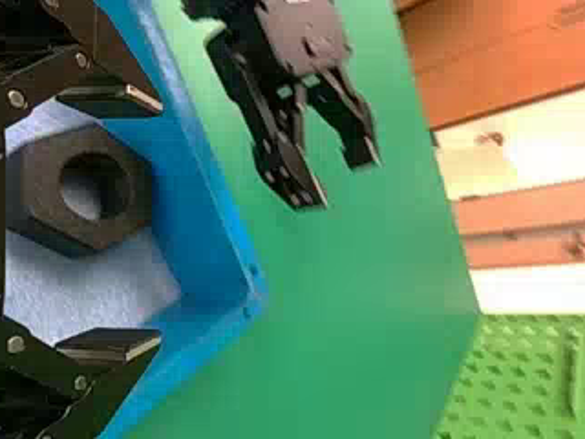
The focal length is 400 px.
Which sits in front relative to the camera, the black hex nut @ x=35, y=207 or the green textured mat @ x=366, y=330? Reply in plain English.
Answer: The nearer one is the black hex nut.
